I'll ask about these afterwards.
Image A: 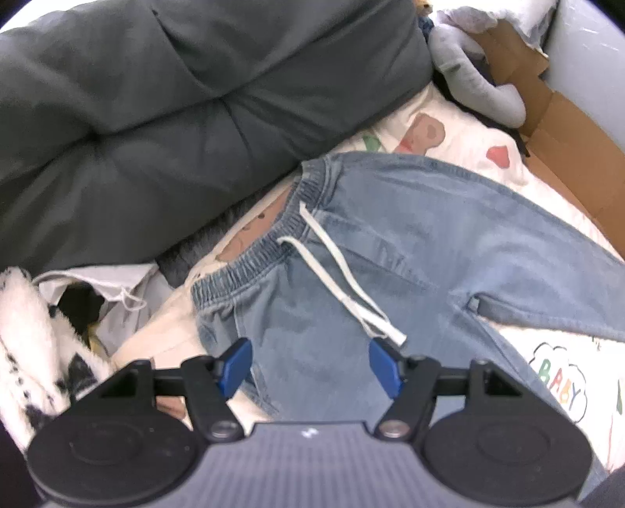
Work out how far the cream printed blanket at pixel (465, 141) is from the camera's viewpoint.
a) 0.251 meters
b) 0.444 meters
b
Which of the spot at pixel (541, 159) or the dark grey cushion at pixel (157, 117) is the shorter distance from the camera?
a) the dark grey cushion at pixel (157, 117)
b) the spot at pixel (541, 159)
a
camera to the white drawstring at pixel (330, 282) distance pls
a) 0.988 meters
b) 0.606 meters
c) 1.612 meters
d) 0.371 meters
d
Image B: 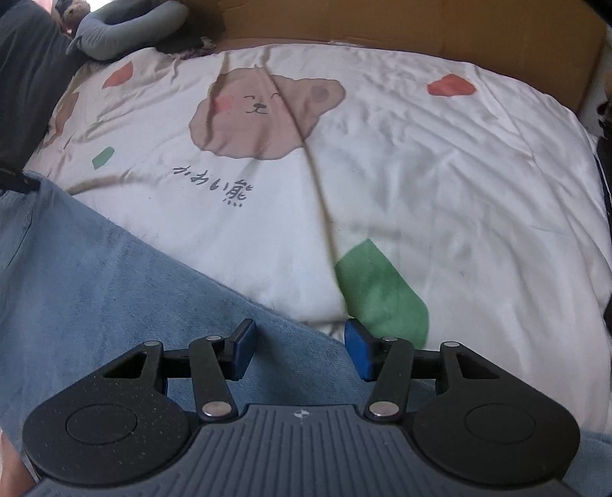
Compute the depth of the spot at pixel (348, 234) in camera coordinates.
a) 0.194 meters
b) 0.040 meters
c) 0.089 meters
a
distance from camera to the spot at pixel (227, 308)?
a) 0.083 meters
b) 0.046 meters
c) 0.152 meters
c
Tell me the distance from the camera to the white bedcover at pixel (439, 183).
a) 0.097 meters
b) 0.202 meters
b
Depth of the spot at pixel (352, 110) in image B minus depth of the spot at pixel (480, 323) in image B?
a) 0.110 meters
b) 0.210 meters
a
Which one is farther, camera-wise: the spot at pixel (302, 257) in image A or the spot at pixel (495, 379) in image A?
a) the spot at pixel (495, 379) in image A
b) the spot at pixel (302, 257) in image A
b
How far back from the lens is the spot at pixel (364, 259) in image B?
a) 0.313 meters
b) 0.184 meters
b
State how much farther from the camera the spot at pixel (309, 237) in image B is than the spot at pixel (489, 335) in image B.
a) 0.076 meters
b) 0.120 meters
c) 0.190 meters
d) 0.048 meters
d
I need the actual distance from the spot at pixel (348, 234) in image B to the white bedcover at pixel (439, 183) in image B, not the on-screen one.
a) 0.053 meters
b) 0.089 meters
b
